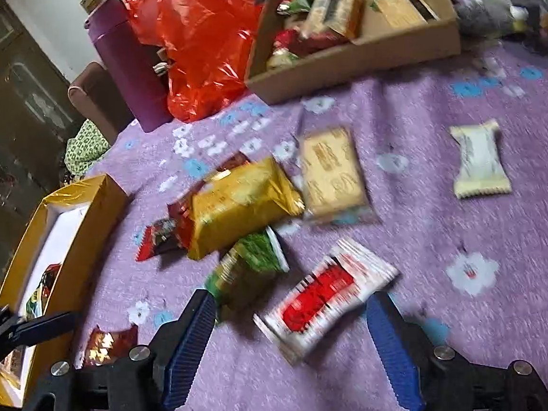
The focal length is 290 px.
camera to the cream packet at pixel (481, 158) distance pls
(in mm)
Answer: 140
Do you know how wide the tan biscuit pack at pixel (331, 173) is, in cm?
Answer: 4.0
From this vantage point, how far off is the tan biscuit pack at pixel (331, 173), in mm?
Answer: 186
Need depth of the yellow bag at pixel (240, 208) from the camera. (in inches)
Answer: 7.1
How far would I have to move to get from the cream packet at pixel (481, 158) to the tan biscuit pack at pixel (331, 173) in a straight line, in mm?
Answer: 95
